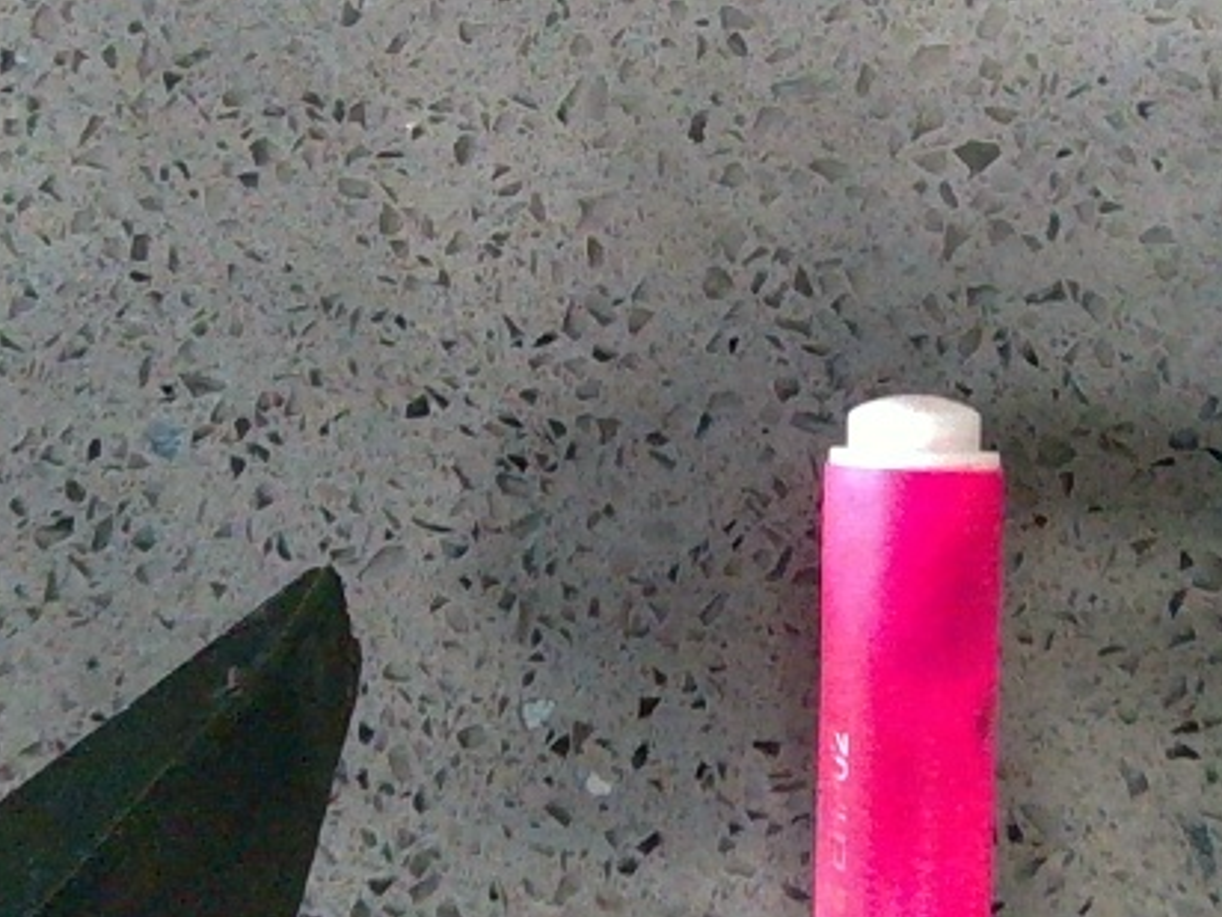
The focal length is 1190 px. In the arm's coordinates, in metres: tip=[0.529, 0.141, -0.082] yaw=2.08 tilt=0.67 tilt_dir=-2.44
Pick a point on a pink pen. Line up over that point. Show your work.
Pink pen: pixel (912, 808)
Going straight down, the gripper lands at: (812, 608)
Error right in the image ~ 0.009 m
Error up in the image ~ -0.015 m
Image right, in the arm's axes = (cos(yaw), sin(yaw)) = (cos(2.08), sin(2.08)) = (-0.487, 0.873)
Image up, in the arm's axes = (-sin(yaw), cos(yaw)) = (-0.873, -0.487)
Move = error right * image right + error up * image up = 0.009 * (-0.487, 0.873) + (-0.015) * (-0.873, -0.487) = (0.009, 0.015) m
Target = tip + move = (0.529, 0.141) + (0.009, 0.015) = (0.538, 0.156) m
Length of the move = sqrt(0.009**2 + 0.015**2) = 0.017 m
Lined up to begin with (within 0.02 m)? 0.017 < 0.02, so yes
